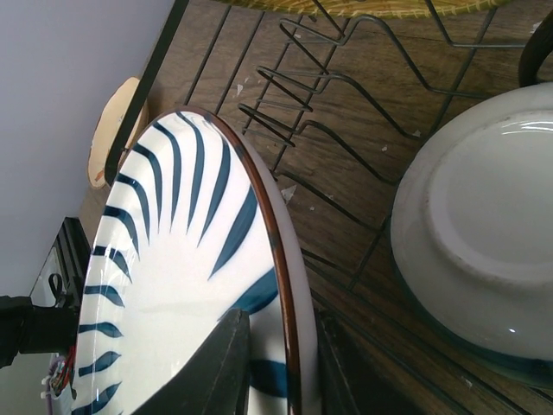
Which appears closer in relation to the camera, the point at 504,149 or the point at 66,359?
the point at 504,149

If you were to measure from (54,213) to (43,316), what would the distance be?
0.32 metres

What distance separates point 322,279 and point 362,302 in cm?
3.8

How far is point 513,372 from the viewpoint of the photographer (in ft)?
0.35

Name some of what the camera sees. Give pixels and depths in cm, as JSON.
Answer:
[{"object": "cream bowl", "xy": [475, 243], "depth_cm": 10.6}]

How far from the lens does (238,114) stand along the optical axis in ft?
1.22

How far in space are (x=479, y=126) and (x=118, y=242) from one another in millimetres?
194

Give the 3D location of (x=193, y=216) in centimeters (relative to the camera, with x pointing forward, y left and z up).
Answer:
(14.8, 3.5, -0.4)

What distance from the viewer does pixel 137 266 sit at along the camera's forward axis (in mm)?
187

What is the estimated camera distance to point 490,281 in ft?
0.33

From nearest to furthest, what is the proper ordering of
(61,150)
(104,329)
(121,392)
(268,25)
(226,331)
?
(226,331) < (121,392) < (104,329) < (268,25) < (61,150)

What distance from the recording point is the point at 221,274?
0.417 feet

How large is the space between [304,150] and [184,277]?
0.563 ft

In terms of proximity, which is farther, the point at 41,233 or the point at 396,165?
the point at 41,233

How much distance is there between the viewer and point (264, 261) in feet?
0.35

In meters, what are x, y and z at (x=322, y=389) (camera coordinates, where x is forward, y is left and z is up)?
(0.076, -0.011, -0.041)

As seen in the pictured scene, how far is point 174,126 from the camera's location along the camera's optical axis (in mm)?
157

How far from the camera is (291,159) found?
0.29 metres
